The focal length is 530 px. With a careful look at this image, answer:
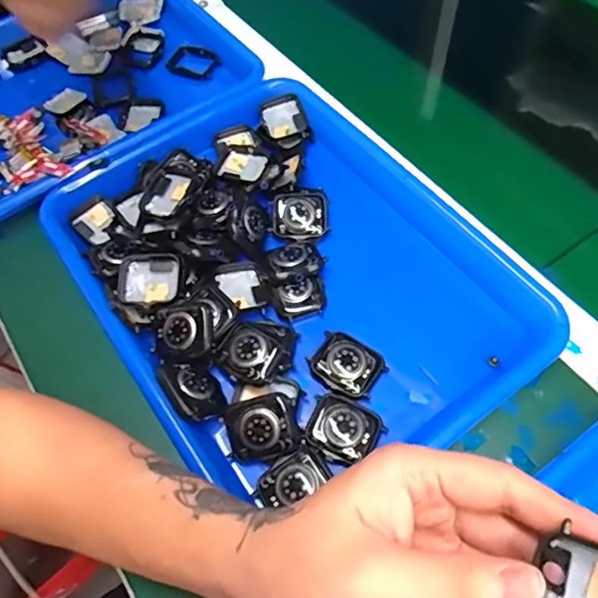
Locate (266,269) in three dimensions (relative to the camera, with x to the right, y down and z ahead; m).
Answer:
(-0.023, -0.022, 0.383)

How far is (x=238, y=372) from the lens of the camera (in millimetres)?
337

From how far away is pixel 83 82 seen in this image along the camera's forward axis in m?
0.517

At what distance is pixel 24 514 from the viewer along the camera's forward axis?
10.88 inches

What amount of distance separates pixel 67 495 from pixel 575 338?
0.332 meters

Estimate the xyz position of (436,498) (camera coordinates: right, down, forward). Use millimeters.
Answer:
(54, 79, 208)

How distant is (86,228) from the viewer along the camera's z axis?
0.417 m

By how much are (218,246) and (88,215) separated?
11.8cm

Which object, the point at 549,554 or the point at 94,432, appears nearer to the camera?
the point at 549,554

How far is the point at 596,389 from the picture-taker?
341 millimetres

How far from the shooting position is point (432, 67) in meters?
0.903

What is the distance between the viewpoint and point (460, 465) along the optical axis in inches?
8.08

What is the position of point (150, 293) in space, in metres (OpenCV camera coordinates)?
(-0.104, -0.004, 0.371)

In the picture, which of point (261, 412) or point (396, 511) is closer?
point (396, 511)

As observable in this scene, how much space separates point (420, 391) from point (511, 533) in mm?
144

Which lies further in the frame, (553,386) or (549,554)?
(553,386)

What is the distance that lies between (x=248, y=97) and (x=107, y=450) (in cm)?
32.0

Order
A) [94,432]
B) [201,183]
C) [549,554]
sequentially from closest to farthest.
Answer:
[549,554], [94,432], [201,183]

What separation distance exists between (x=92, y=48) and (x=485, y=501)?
54.5cm

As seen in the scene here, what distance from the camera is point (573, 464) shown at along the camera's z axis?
0.297 m

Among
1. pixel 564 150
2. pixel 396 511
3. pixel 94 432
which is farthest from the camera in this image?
pixel 564 150

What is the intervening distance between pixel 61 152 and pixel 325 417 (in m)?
0.328

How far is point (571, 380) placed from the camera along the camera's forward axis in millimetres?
345
